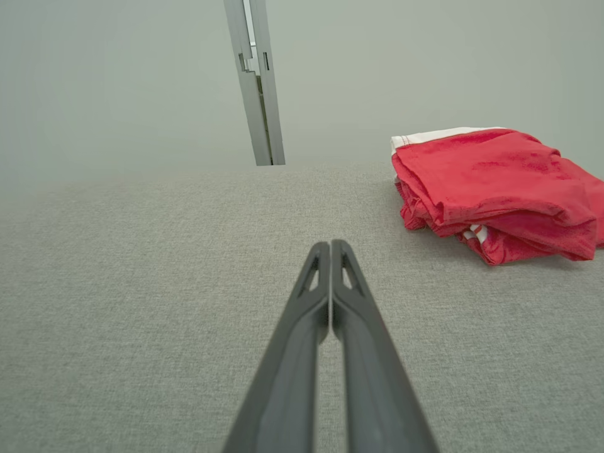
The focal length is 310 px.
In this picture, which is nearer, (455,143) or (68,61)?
(455,143)

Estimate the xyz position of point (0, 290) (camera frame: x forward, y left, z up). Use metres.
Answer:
(0.283, 0.271, -0.058)

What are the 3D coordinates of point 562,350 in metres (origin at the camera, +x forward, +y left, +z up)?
(0.191, -0.170, -0.081)

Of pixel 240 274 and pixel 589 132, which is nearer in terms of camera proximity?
pixel 240 274

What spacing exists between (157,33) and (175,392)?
0.72m

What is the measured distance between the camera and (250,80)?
70.0 cm

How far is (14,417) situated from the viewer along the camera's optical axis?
0.636 ft

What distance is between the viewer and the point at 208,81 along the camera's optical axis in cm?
70.5

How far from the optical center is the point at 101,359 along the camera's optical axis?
0.714 ft

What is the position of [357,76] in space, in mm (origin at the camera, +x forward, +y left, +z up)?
(672, -122, 329)

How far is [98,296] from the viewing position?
0.867 feet

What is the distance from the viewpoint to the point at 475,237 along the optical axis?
0.26m

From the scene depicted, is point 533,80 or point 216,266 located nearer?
point 216,266

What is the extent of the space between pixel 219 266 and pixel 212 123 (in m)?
0.58

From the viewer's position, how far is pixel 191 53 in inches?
26.63

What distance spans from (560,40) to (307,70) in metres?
0.53

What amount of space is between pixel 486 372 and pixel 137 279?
0.28 metres

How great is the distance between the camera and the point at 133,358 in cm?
21.6

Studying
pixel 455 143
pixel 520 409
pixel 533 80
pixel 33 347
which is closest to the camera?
pixel 520 409

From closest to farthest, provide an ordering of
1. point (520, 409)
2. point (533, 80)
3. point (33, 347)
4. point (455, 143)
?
1. point (520, 409)
2. point (33, 347)
3. point (455, 143)
4. point (533, 80)

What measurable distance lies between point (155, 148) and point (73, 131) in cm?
21.1

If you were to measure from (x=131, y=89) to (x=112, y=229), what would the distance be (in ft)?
1.75

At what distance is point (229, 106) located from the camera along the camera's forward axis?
0.73m
